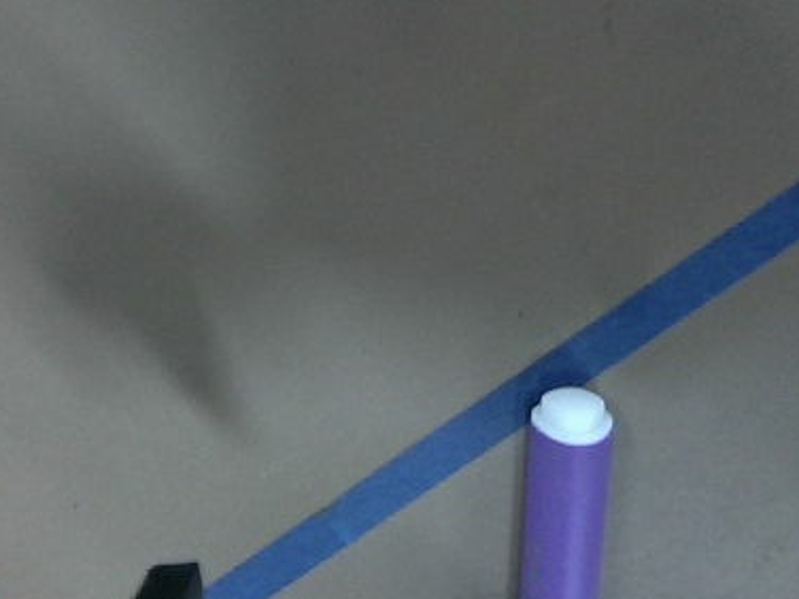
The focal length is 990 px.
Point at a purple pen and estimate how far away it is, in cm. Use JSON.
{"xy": [570, 423], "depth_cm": 18.2}
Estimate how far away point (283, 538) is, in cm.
19.9
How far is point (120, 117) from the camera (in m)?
0.176
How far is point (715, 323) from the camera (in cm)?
18.8
